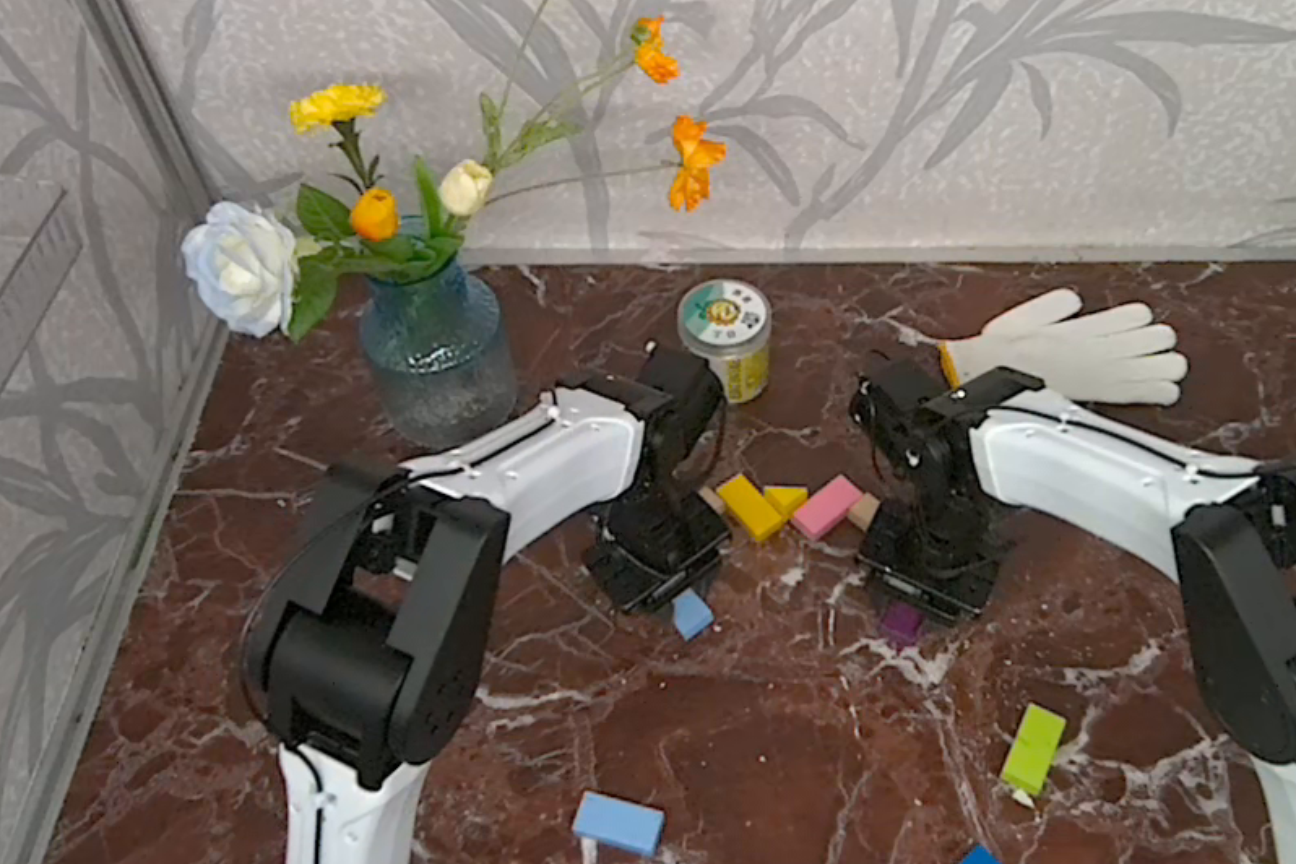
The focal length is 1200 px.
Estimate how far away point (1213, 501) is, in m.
0.58
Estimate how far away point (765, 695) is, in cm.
93.5
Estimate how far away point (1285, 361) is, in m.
1.16
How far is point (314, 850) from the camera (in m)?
0.59
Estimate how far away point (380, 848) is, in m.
0.60
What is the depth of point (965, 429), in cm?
73.3
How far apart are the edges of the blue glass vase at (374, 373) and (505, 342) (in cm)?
11.2
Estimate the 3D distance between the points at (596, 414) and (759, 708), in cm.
33.3
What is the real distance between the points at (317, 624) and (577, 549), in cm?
46.4
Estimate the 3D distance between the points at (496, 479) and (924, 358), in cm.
62.8
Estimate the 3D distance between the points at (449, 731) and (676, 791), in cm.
35.6
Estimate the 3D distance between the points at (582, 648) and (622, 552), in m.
0.18
